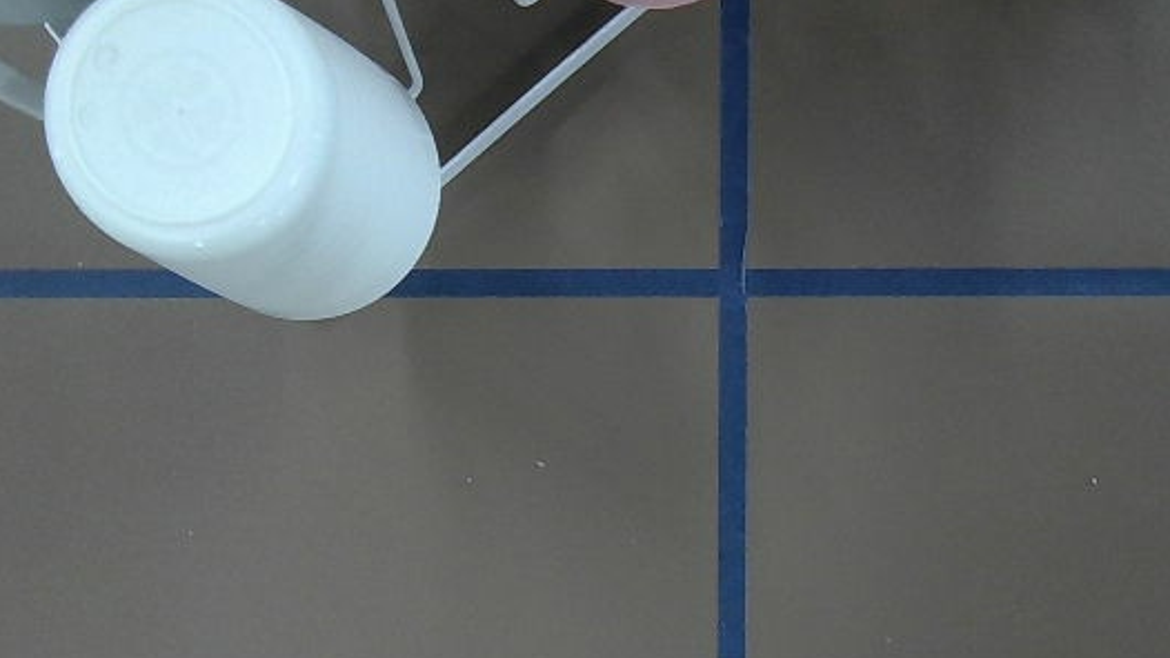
Query: Figure out the length of the white cup located at (221, 132).
Result: 3.8in
Query: How far away does the white cup located at (221, 132) sit from the point where this was shot?
Result: 7.9in
Query: Does the white cup located at (221, 132) have a width larger than 1.4in? (yes/no)
Result: yes
